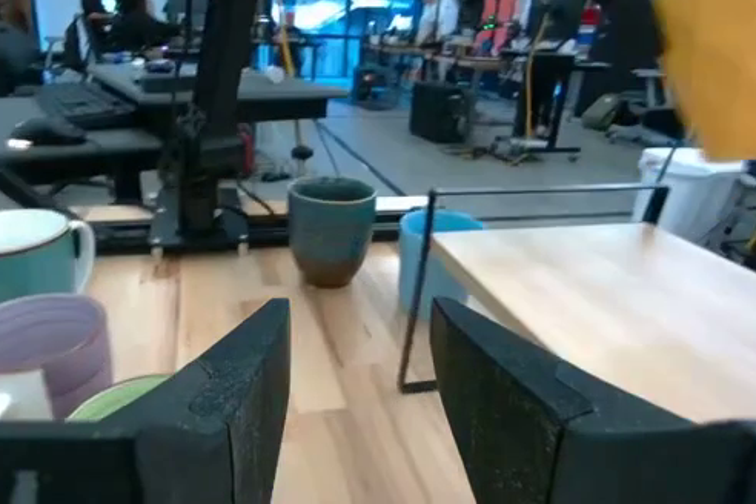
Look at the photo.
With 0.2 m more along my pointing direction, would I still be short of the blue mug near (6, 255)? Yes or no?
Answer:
yes
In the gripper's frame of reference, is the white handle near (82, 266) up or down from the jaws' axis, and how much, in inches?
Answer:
You'd move 5.5 in down.
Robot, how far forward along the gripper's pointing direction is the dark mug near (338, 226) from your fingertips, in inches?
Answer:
15.8 in forward.
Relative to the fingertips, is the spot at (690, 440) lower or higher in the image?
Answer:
In the image, the spot at (690, 440) appears lower than the fingertips.
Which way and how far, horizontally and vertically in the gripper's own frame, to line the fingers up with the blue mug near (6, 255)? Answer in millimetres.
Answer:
Shift 242 mm left and 90 mm down.
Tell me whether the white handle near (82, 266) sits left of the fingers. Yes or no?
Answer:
yes
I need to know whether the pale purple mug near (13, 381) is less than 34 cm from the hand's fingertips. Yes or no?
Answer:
yes
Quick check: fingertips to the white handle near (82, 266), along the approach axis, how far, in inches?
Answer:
12.9 in.
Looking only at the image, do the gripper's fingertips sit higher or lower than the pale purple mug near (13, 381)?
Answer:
The gripper's fingertips are higher in the image.
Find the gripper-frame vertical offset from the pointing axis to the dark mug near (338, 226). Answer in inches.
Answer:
Move the gripper 5.0 in down.
